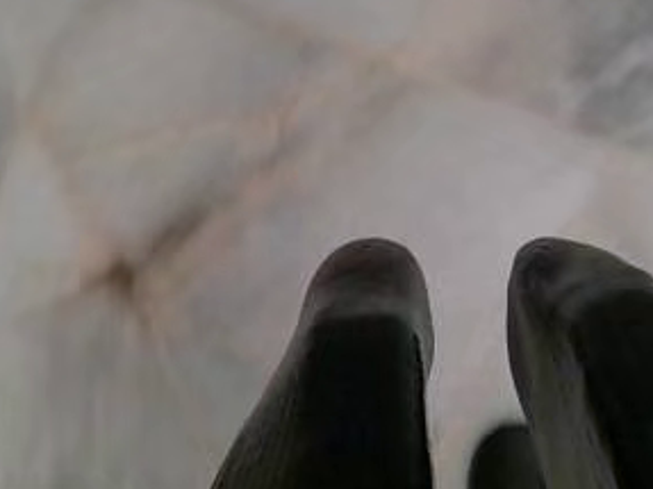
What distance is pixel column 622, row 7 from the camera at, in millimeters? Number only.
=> 668
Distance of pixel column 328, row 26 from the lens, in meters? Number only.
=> 0.71
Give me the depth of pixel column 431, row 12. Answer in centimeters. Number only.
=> 69
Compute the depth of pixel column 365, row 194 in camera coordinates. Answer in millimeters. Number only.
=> 683
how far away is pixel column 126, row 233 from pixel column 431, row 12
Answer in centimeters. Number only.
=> 29
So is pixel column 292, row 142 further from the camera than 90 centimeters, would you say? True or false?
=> False
